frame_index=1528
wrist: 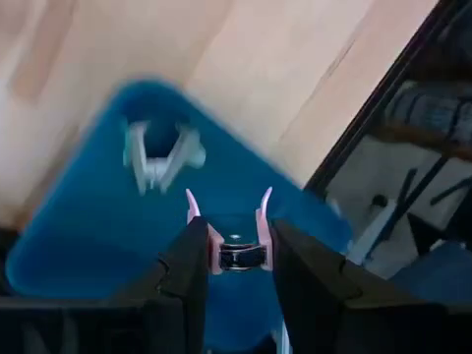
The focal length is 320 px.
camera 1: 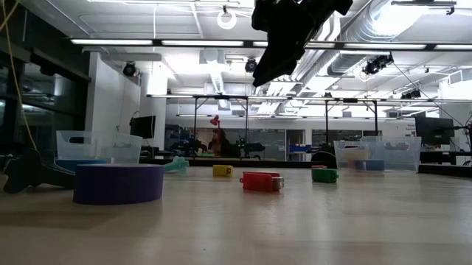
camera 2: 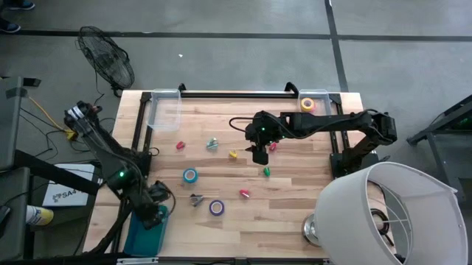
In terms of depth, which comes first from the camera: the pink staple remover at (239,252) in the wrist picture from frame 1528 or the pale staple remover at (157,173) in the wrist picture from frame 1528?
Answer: pink staple remover
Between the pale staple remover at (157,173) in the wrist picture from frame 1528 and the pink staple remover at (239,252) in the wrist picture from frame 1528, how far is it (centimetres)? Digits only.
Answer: 13.4
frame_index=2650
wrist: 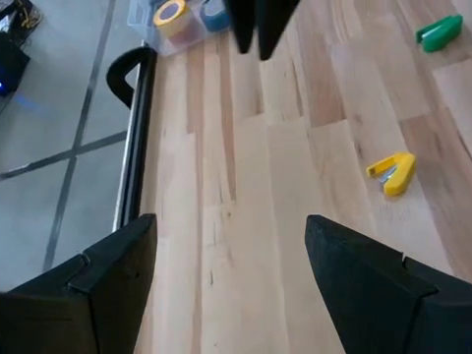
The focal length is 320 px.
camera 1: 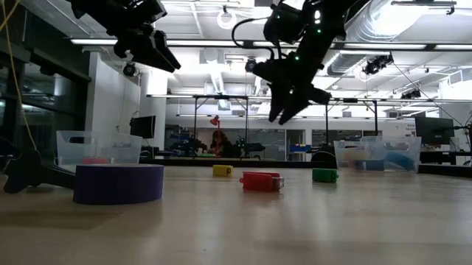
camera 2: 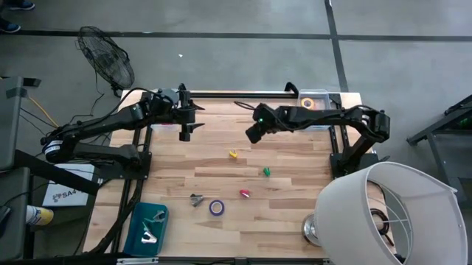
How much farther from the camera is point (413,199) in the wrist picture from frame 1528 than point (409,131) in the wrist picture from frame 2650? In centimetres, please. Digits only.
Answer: 121.0
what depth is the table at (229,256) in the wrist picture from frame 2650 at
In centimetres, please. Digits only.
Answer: 34.0
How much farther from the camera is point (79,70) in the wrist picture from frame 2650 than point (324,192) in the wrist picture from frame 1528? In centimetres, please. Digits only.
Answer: 224.1
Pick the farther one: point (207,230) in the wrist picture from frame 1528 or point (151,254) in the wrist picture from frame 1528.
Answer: point (151,254) in the wrist picture from frame 1528
